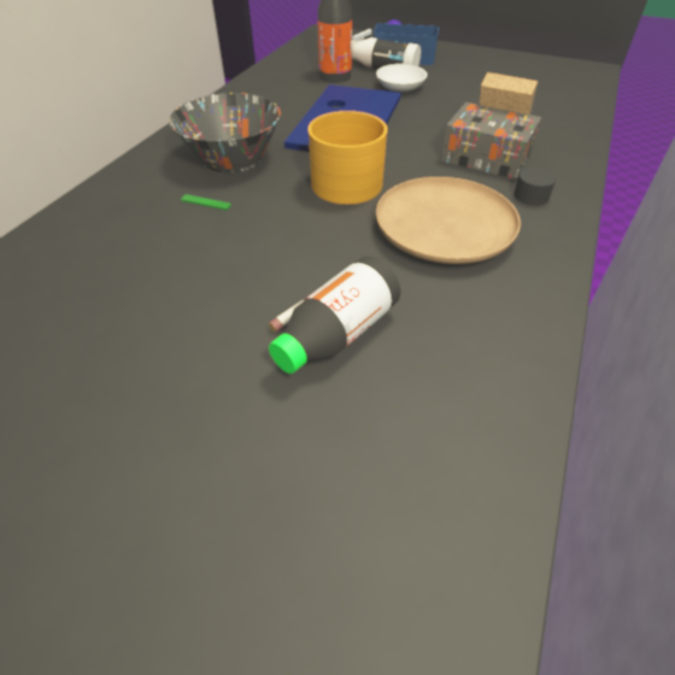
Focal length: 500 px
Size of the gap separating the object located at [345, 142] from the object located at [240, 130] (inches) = 2.2
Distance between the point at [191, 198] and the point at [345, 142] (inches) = 8.2
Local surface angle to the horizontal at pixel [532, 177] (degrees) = 2
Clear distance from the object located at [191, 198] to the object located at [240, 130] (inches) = 2.2
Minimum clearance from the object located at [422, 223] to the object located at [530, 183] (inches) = 1.5
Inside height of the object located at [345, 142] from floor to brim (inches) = 2.5
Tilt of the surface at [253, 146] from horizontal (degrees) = 63
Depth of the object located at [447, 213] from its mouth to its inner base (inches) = 0.7
